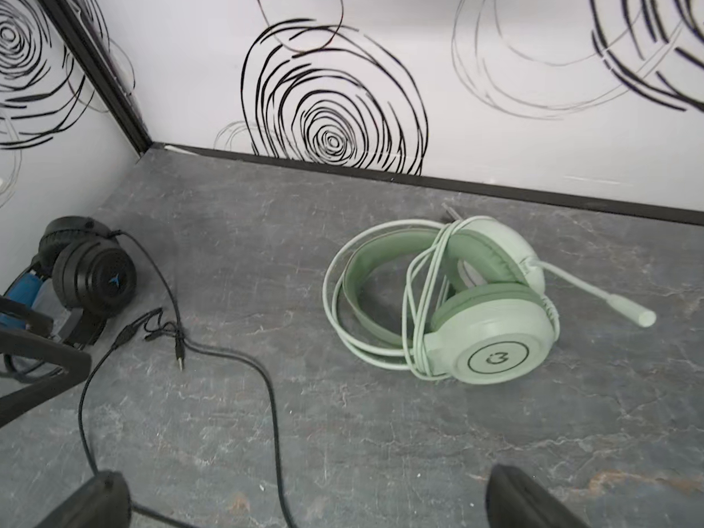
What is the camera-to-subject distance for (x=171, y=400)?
42.4cm

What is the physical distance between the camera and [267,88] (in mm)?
600

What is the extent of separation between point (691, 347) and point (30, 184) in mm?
905

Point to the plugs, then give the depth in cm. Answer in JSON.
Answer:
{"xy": [179, 363], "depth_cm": 44.9}

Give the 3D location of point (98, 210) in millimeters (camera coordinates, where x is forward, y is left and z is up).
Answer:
(639, 459, 90)

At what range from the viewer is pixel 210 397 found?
42.2 cm

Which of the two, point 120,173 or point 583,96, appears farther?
point 120,173

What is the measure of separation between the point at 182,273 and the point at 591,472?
0.508 meters

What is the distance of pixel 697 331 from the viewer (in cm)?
41.0

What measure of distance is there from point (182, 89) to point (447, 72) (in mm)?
458

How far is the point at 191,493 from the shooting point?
366mm

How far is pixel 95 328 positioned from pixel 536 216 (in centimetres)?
57.7

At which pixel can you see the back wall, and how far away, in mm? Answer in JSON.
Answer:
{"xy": [512, 123], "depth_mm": 511}

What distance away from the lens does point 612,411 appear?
377 millimetres

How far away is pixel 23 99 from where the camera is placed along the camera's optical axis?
0.559 m

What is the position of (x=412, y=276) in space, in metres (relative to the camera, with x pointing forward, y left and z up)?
(0.392, -0.057, -0.011)

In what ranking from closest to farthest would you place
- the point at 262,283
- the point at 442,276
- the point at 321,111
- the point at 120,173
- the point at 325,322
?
the point at 442,276 → the point at 325,322 → the point at 262,283 → the point at 321,111 → the point at 120,173

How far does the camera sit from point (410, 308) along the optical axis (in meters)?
0.375

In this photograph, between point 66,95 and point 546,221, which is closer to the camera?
point 546,221
